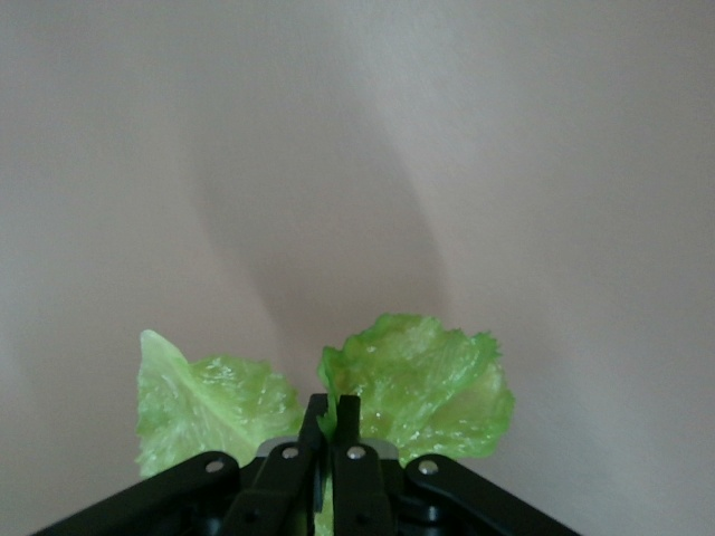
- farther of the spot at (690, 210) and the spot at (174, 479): the spot at (690, 210)
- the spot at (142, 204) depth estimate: 309 millimetres
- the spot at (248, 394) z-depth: 184 millimetres
